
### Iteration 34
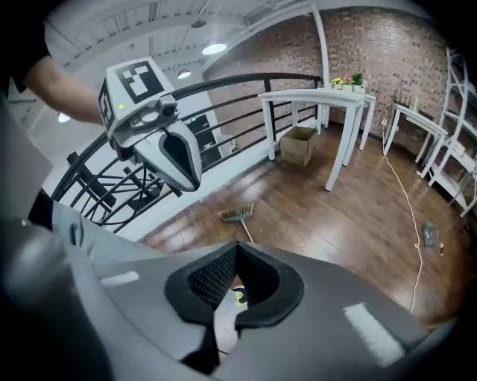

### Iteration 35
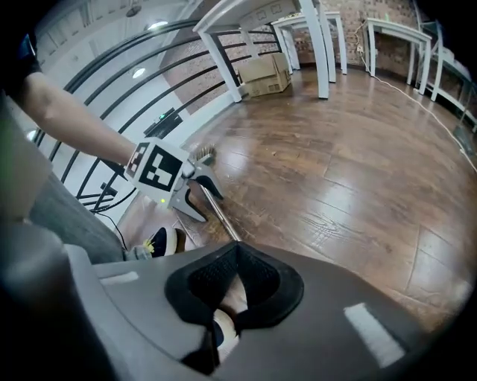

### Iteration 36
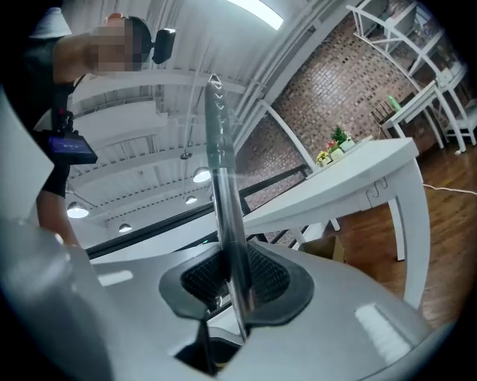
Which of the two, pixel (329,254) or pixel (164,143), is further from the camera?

pixel (164,143)

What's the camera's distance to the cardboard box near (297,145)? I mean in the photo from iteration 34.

95.2 centimetres

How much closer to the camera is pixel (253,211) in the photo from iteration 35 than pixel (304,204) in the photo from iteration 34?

53.4 centimetres

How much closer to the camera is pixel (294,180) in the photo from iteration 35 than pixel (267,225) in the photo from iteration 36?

4.9 centimetres

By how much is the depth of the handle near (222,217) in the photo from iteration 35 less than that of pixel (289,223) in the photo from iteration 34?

44.8 centimetres

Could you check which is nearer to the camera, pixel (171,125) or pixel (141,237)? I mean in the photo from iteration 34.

pixel (171,125)

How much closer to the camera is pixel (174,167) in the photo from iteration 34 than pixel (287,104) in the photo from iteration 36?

145.2 centimetres

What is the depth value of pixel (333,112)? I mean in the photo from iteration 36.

111.9 centimetres

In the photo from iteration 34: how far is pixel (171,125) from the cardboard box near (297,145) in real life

108.1 centimetres

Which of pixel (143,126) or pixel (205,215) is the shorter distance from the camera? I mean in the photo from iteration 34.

pixel (143,126)

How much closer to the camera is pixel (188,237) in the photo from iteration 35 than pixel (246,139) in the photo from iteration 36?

225.7 centimetres

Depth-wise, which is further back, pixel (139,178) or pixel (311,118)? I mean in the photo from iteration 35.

pixel (311,118)

